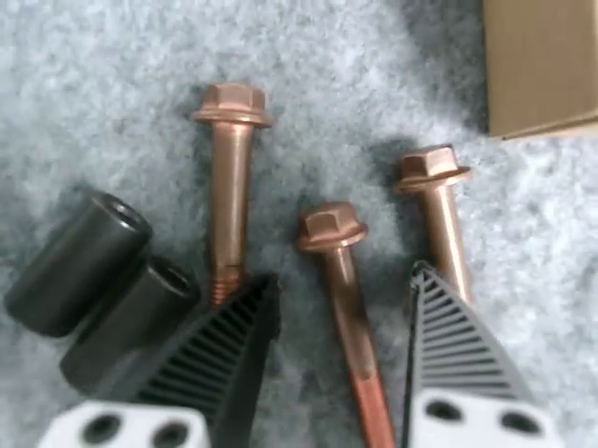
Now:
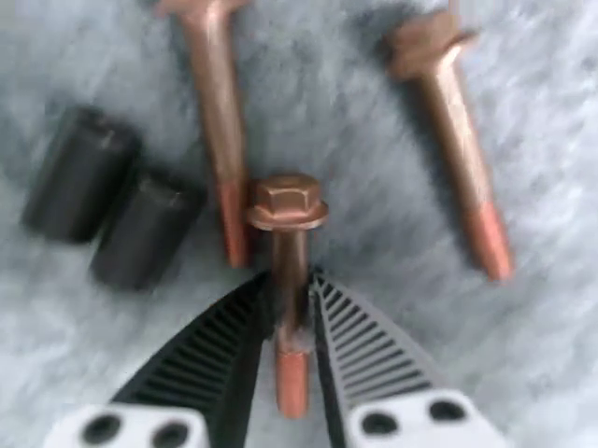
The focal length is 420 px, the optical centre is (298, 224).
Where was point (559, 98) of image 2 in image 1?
[511, 232]
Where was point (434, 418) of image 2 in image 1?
on the gripper
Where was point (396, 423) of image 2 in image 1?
on the gripper
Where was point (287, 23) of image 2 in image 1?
[299, 149]
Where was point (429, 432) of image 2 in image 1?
on the gripper
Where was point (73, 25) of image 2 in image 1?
[108, 124]
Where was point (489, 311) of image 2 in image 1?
hidden
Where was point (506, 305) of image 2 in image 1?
hidden
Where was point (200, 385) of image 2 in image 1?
on the gripper
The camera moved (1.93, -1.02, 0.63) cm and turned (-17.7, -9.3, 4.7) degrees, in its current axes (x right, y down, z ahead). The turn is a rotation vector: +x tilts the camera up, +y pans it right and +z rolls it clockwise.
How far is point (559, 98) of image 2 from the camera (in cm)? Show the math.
Same point in image 1: (511, 232)
Lens distortion: small
Without the rotation = (511, 232) rotated by (17.7, 9.3, -4.7) degrees = (615, 68)
Shift in x = 615 - 559 = 56 px
Pixels from centre = 615 - 298 = 317 px
Depth = (focal length * move right - pixels from centre * move ahead) / shift = (420 * 1.93 - 317 * 0.63) / 56 = (810.6 - 199.71) / 56 = 610.89 / 56 = 10.9 cm
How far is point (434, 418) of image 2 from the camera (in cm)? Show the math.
Same point in image 1: it moves with the camera, so can't triangulate
Estimated depth ≈ 7.4 cm
